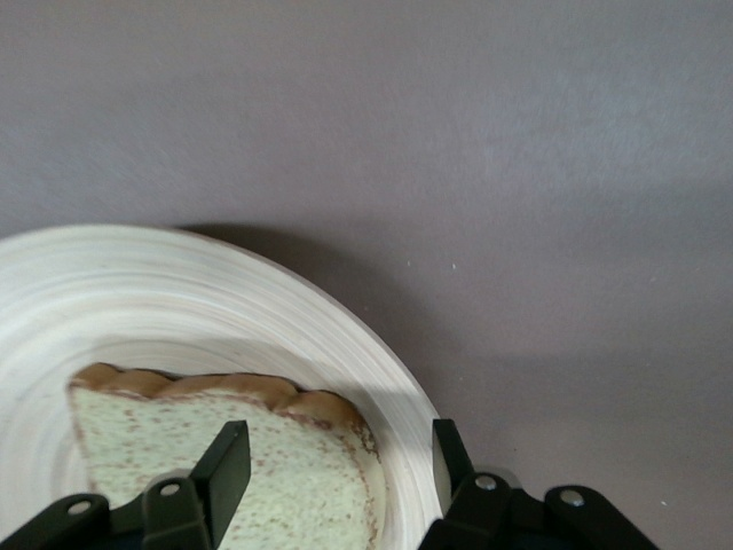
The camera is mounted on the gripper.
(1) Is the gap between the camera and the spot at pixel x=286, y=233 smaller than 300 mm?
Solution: yep
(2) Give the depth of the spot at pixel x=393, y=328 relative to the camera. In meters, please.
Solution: I'd estimate 0.215 m.
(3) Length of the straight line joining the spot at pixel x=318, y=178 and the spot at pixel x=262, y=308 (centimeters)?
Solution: I'd say 6.7 cm.
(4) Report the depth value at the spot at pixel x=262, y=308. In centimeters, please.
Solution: I'd estimate 17.7 cm.
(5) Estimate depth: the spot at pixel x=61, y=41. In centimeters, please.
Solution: It's about 19.9 cm away.
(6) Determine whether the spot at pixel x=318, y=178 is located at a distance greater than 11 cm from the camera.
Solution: yep
